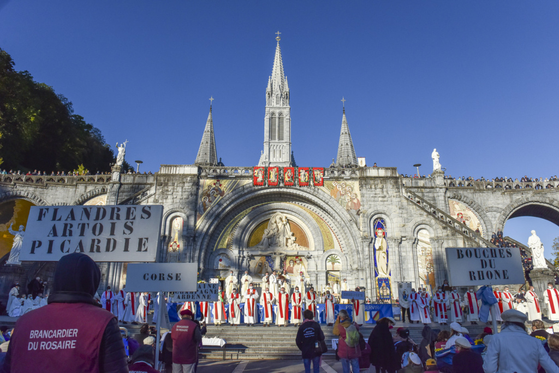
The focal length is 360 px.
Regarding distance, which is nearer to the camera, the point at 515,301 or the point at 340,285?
the point at 515,301

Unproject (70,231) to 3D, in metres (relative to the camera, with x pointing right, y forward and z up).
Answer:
(-3.80, 6.57, -0.82)

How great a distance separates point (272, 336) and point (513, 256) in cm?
886

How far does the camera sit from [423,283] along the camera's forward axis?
2084cm

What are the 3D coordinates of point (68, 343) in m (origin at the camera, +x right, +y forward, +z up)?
(-1.16, 1.98, -0.86)

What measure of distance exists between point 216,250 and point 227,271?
1464 mm

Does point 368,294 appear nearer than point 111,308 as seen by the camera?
No

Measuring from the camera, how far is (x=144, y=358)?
3799 mm

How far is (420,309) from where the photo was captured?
50.4 ft

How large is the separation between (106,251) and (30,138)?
26184 mm

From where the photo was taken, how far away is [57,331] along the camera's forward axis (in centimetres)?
201

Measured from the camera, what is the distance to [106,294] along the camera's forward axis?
15.1 m

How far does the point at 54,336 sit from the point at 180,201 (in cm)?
2113

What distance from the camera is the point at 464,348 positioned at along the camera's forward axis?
15.4 feet

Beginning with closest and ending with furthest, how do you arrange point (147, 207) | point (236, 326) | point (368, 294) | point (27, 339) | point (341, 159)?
point (27, 339), point (147, 207), point (236, 326), point (368, 294), point (341, 159)

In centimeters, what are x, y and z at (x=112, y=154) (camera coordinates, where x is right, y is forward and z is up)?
(-1902, 4109, 366)

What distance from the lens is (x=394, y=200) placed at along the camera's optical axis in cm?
2266

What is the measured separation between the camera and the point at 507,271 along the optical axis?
739cm

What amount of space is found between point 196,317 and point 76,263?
1338cm

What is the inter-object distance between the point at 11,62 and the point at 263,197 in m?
21.2

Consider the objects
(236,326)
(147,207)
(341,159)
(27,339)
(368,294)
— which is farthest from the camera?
(341,159)

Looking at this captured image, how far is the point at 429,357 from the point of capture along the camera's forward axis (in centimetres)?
645

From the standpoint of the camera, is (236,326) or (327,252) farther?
(327,252)
